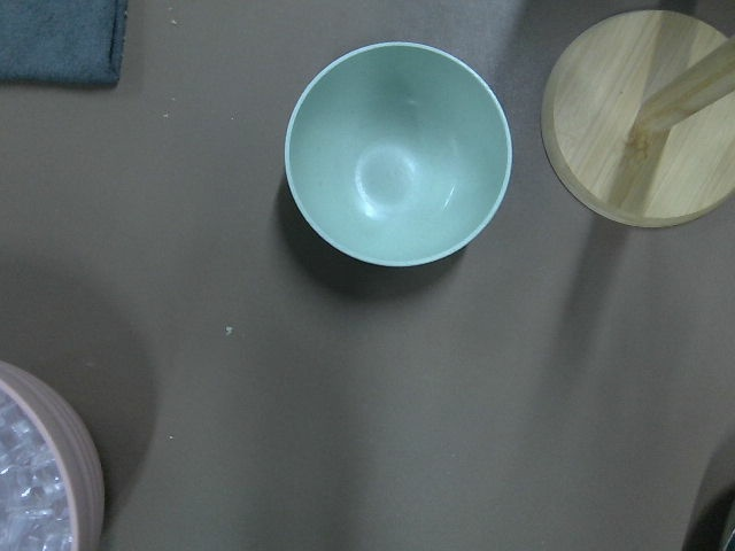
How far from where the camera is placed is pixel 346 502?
358mm

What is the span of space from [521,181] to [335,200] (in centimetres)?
13.0

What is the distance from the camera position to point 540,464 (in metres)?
0.36

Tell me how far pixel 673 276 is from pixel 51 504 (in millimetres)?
410

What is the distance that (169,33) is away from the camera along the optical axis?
37.4cm

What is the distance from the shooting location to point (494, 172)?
32.2 centimetres

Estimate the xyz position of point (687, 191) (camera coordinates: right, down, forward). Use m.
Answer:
(0.215, -0.056, 0.357)

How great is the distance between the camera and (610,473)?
14.07 inches

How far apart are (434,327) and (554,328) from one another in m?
0.08

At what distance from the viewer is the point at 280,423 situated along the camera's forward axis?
36.1cm

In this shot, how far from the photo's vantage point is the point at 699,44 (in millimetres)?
361

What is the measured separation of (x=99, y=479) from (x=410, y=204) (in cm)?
25.4

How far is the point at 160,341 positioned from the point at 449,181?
0.738 ft

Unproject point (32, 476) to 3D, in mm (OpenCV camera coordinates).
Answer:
(-186, 113, 293)

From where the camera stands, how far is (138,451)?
361 millimetres

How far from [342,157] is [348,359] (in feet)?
0.45

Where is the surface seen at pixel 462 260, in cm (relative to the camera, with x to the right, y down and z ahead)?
(6.4, -1.0, 36.6)

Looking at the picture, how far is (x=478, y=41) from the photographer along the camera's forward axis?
0.37 meters
